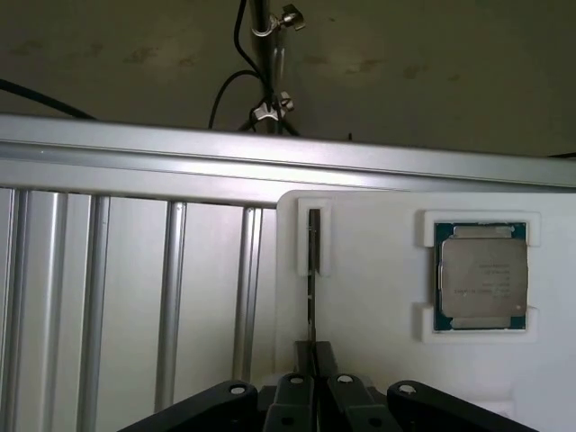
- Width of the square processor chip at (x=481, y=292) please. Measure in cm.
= 4.3
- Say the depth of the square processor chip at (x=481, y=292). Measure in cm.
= 16.7
